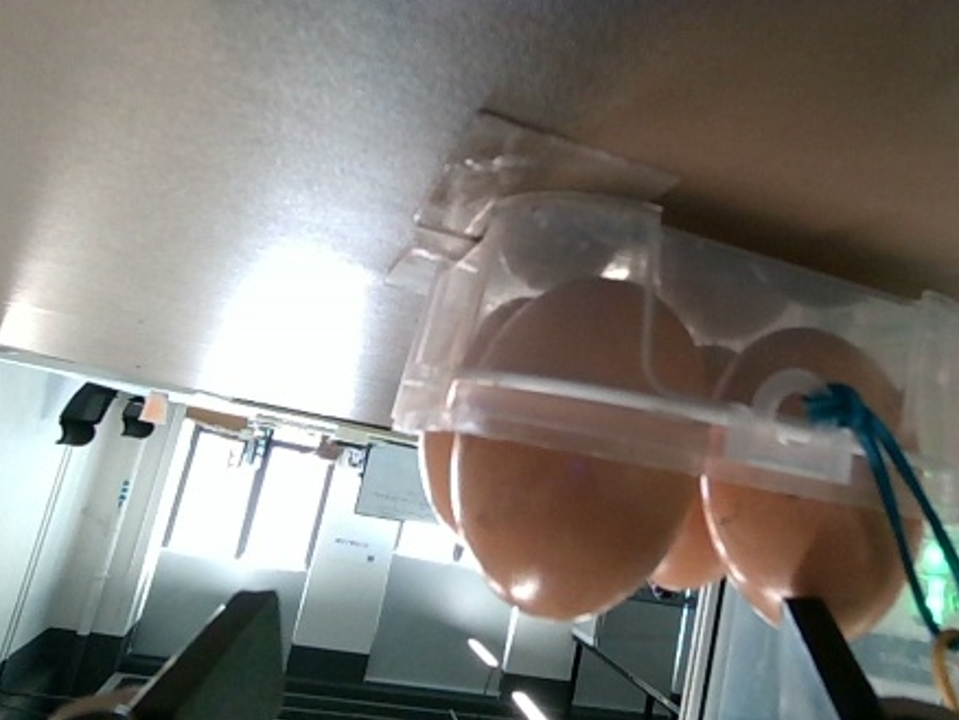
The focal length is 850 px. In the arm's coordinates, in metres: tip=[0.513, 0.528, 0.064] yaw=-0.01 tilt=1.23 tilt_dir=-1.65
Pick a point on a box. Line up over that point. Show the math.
Box: pixel (699, 436)
Where the gripper would land: (604, 276)
Gap right in the picture ≈ 0.021 m
Gap up in the picture ≈ 0.040 m, after correcting for the viewing angle (in raw pixels, the point is below the landing spot)
Picture right, in the arm's axes = (cos(yaw), sin(yaw)) = (cos(-0.01), sin(-0.01)) = (1.000, -0.010)
Picture up, in the arm's axes = (-sin(yaw), cos(yaw)) = (0.010, 1.000)
Move = gap right * picture right + gap up * picture up = 0.021 * (1.000, -0.010) + 0.040 * (0.010, 1.000) = (0.021, 0.040) m
Goal = tip + move = (0.513, 0.528) + (0.021, 0.040) = (0.534, 0.568) m
Length of the move = sqrt(0.021^2 + 0.040^2) = 0.045 m
Already lined up (within 0.02 m)? 0.045 >= 0.02, so no
